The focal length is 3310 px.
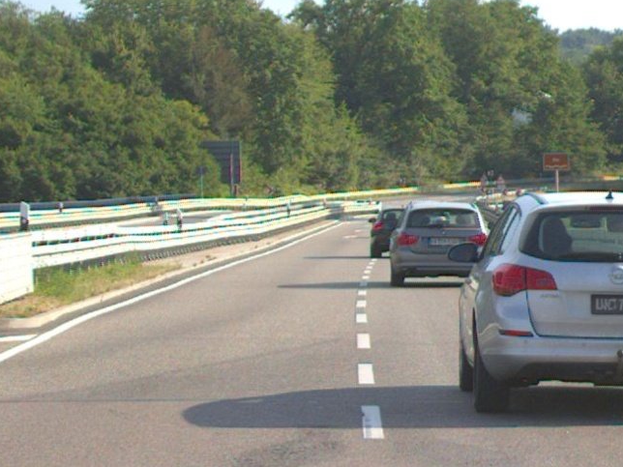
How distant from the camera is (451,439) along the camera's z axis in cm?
2020

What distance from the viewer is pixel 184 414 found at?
873 inches

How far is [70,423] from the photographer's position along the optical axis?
21176 mm

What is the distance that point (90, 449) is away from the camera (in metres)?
19.4

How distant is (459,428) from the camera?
69.2 ft

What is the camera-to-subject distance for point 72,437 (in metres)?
20.3

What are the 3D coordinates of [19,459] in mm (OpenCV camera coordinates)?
(-1637, 1265, 18757)

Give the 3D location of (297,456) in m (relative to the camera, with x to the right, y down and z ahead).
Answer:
(-0.08, 1.25, 18.76)

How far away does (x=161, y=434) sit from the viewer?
798 inches

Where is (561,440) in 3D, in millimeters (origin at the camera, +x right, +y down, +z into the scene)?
(1512, 1244, 20040)

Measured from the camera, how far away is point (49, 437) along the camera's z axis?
66.5ft

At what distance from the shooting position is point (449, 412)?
22353mm
